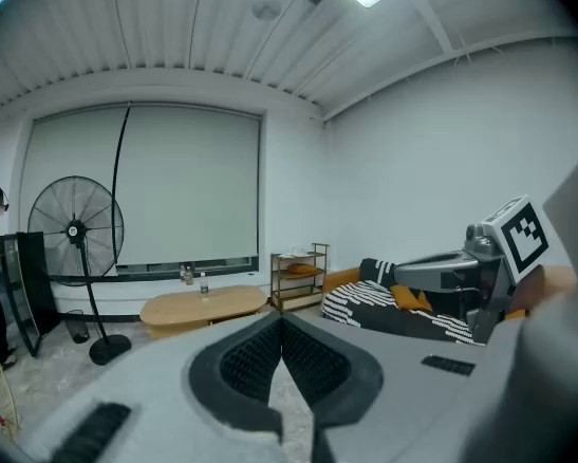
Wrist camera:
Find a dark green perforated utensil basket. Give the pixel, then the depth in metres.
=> I can't spot any dark green perforated utensil basket.
